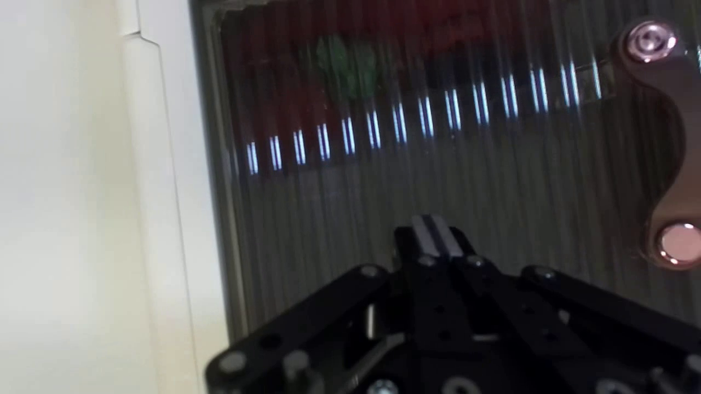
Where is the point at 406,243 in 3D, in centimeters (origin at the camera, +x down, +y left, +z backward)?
(1.7, -2.0, -15.0)

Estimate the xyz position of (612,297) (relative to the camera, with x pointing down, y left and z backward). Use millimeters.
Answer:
(27, -71, -109)

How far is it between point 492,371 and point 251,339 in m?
0.055

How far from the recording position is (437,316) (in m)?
0.096

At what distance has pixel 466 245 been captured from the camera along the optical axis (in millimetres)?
146

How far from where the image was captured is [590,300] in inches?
4.27

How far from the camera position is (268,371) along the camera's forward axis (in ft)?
0.280

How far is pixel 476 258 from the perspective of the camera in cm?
13.1

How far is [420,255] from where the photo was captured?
13.3 centimetres

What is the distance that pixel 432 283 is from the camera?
0.114 m

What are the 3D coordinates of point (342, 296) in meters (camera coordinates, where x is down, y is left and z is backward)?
(0.027, 0.003, -0.110)

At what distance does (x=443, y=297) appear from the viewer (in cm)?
10.3

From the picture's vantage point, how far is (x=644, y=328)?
0.098 metres
